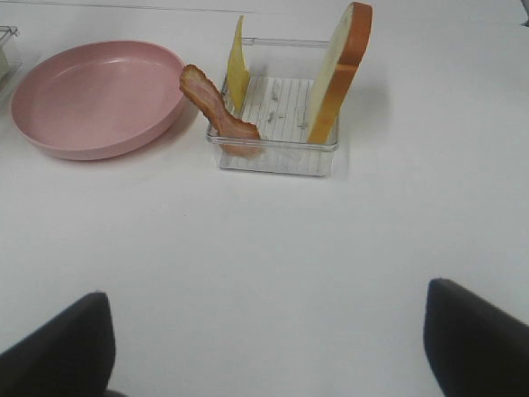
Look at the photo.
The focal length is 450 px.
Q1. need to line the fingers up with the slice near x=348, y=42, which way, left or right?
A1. The slice near x=348, y=42? right.

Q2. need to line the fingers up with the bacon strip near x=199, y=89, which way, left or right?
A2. The bacon strip near x=199, y=89? left.

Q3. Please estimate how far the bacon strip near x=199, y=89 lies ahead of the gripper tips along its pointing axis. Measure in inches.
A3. Around 13.7 in to go.

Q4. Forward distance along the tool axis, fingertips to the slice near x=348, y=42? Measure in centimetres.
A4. Around 32.4 cm forward.

